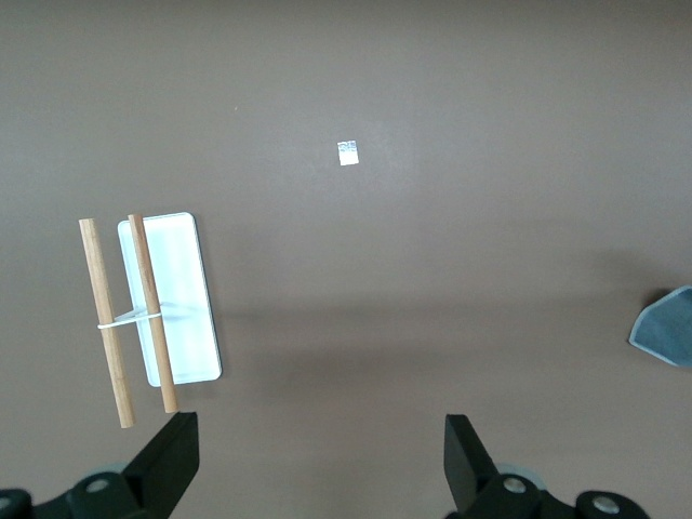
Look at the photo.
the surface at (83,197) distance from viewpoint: 58cm.
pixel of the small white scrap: (347,151)
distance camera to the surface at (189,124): 56cm.
